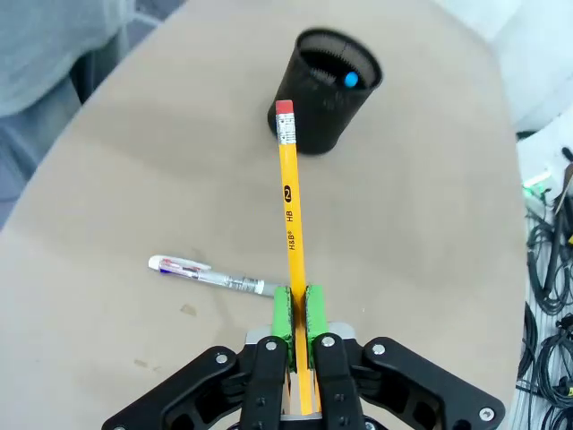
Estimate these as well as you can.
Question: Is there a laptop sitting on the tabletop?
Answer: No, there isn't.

Question: pixel (x=508, y=135) vs pixel (x=232, y=245), which is further away
Answer in JSON.
Answer: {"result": "pixel (x=508, y=135)"}

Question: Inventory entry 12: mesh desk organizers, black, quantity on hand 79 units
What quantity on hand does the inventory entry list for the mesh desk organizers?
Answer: 79 units

Question: pixel (x=188, y=55) vs pixel (x=122, y=184), which is further away
Answer in JSON.
Answer: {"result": "pixel (x=188, y=55)"}

Question: How far is pixel (x=319, y=231) from me, looking through this camera (mm)? No need to be exact. Answer in JSON.
Answer: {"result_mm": 298}

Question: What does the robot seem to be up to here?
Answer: It seems to be putting writing tools into the black mesh holder.

Question: Using depth, how far is the pen holder at (x=327, y=98) from pixel (x=319, y=231) (mm)? No need to be exact. Answer in JSON.
Answer: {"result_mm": 119}

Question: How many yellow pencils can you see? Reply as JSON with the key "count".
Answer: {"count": 1}

